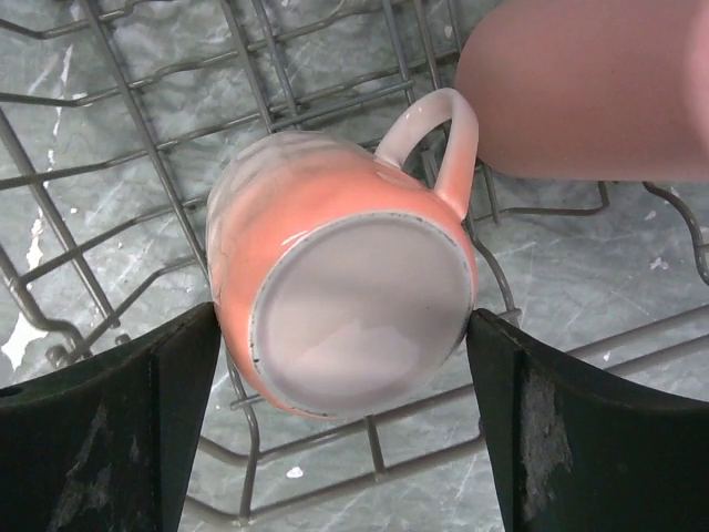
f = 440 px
Query: Find: distance between gripper tips and the pink tumbler at pixel x=587, y=89. No need to be exact. Don't use digits.
Result: One hundred millimetres
Query: Which direction and how far sideways to align the fingertips with the rack at pixel x=144, y=122? No need to be exact. Don't use digits.
Result: Left by one hundred two millimetres
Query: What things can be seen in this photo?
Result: There is a pink mug between two black gripper fingers, a smooth pink object, and a grey wire rack on a mottled grey surface.
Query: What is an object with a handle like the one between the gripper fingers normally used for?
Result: Drinking hot drinks
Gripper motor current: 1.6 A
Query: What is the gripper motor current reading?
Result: The gripper motor current is 1.6 A.
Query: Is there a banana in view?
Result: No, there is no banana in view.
